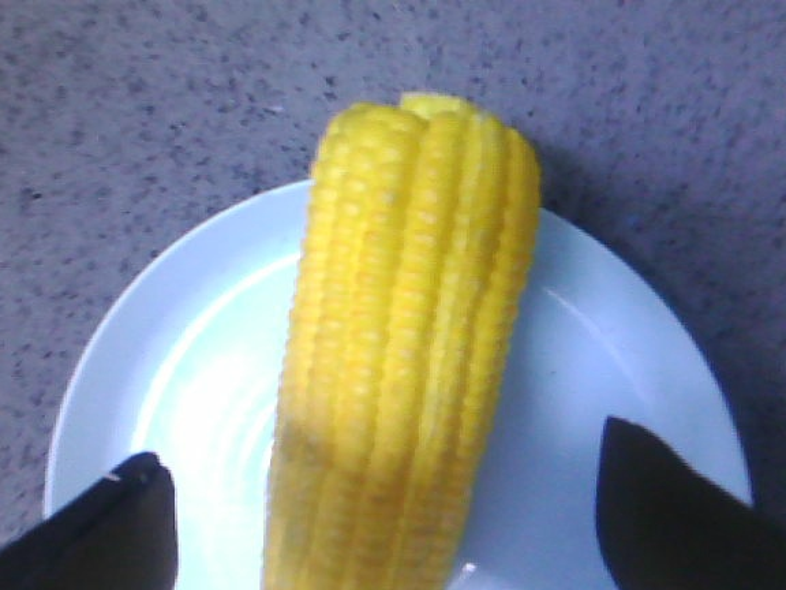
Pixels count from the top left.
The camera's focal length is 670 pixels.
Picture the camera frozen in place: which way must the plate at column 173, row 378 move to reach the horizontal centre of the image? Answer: right
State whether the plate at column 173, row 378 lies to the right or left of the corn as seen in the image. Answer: left
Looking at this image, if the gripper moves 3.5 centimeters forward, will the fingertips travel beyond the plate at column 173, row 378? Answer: No.
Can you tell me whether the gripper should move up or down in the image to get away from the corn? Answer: down
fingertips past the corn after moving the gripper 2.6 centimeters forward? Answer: No.
